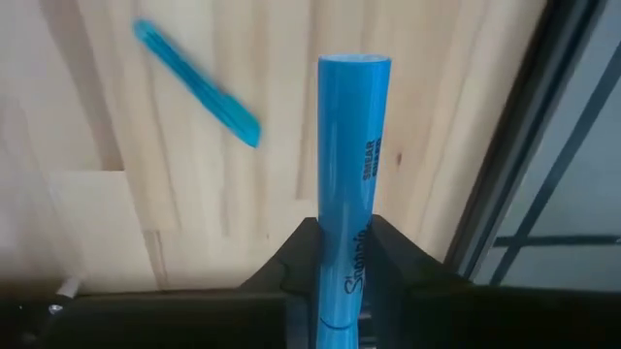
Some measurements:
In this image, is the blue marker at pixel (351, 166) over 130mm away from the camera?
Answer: no
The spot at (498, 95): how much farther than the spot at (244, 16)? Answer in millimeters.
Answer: 41mm
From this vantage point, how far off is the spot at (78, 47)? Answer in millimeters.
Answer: 164mm
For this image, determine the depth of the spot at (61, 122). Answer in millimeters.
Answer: 183mm
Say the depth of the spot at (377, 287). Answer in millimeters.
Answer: 80mm
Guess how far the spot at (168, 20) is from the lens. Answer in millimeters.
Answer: 163mm
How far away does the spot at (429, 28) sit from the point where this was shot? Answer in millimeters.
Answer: 180mm
